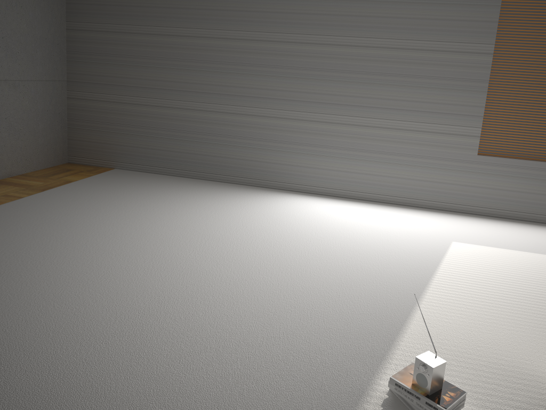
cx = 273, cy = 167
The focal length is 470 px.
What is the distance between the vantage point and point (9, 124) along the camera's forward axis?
529 centimetres

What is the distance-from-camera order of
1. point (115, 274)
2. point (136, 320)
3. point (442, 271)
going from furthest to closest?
point (442, 271) → point (115, 274) → point (136, 320)

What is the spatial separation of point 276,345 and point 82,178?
3.95 meters

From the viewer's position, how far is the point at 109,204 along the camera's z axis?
4.64m

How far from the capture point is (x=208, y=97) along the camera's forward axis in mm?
5729

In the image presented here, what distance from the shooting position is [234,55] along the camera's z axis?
556cm

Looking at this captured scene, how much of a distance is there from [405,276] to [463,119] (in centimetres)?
239

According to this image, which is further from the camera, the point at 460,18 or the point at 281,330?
the point at 460,18

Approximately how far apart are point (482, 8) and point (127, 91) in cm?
421

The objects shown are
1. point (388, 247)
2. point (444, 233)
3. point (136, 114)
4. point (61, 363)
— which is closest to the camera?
point (61, 363)

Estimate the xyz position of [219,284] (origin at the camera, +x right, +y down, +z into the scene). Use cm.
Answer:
(-35, 76, 308)

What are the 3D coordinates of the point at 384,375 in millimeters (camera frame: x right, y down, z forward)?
(530, 992, 2246)

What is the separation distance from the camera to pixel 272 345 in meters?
2.43

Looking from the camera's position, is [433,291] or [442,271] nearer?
[433,291]

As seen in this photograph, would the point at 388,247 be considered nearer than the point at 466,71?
Yes

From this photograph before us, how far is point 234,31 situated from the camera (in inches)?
217

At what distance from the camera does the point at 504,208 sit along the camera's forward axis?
514cm

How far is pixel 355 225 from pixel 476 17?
99.0 inches

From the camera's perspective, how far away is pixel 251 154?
5.72m

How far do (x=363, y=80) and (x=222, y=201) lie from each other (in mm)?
2054

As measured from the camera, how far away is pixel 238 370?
220 centimetres

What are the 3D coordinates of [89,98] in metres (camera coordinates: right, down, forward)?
(-2.37, -0.89, 6.11)

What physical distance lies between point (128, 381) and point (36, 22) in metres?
4.83
